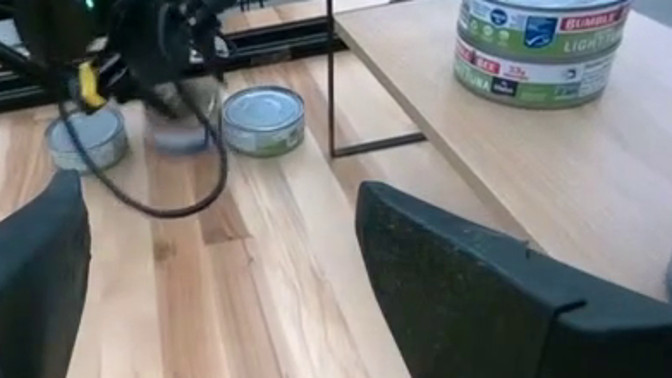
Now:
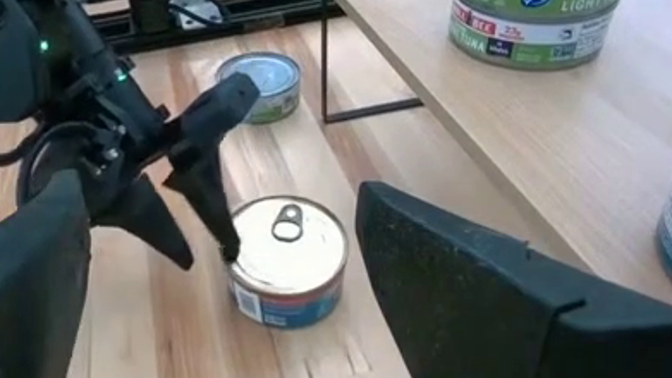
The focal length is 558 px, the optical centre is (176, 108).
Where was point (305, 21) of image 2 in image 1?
[311, 55]
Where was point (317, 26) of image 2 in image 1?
[323, 60]
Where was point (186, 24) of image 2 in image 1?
[193, 58]
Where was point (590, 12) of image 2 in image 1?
[592, 52]
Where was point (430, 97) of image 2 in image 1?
[434, 132]
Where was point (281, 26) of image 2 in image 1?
[287, 60]
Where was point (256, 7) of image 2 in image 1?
[263, 41]
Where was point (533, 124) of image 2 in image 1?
[539, 163]
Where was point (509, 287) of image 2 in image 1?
on the gripper
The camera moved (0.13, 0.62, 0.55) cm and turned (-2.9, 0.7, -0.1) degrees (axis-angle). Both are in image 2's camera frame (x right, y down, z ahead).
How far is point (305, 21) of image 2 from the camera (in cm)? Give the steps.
Match in image 1: (311, 55)
Lens distortion: small
With the camera's turn undone = (311, 55) rotated by (2.9, -0.7, 0.1) degrees = (305, 27)
Parallax in y = 27 - 21 = 6 px, too small to triangulate
Estimated depth ≈ 72.3 cm
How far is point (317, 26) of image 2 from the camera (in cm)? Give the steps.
Match in image 1: (323, 60)
Lens distortion: small
With the camera's turn undone = (323, 60) rotated by (2.9, -0.7, 0.1) degrees = (317, 32)
Parallax in y = 32 - 26 = 6 px, too small to triangulate
Estimated depth ≈ 71.0 cm
